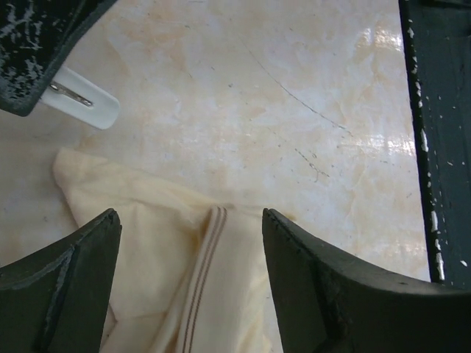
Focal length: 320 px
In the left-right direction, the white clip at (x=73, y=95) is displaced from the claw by 0.042m to the left.
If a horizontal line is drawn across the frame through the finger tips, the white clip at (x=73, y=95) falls above it.
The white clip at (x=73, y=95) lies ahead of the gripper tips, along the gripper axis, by 0.014m.
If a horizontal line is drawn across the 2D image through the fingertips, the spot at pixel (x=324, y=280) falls below it.
